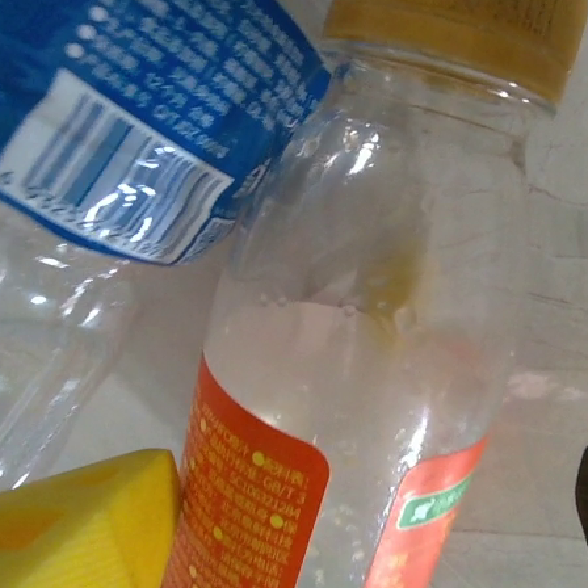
Operator: Horizontal direction for moving the blue-label bottle @ (127, 106) to the orange-label bottle @ (351, 395)? (left/right)
Robot: Right
Operator: With the orange-label bottle @ (351, 395) as the fixed target, is the blue-label bottle @ (127, 106) moved down or up in the image?
Robot: Down
